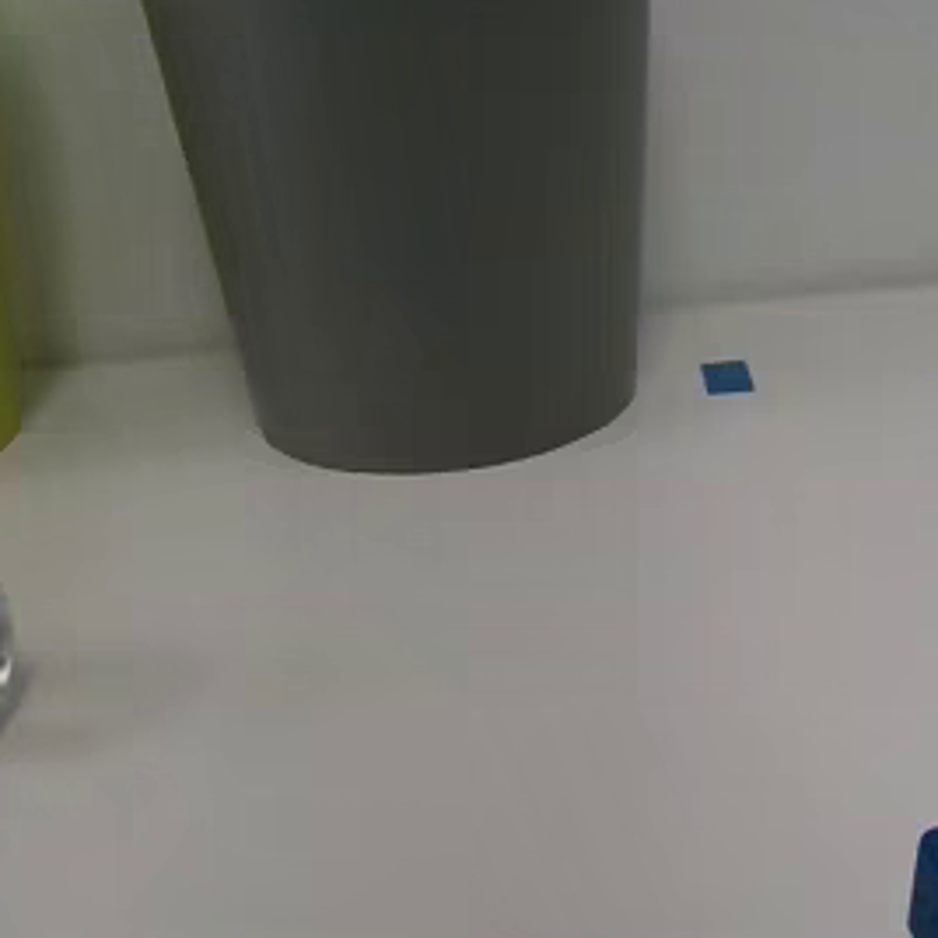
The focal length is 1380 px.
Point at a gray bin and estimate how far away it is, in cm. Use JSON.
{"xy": [411, 99], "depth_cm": 44.2}
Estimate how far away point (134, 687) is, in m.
0.390
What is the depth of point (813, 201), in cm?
64.5
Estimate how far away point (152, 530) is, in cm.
49.1
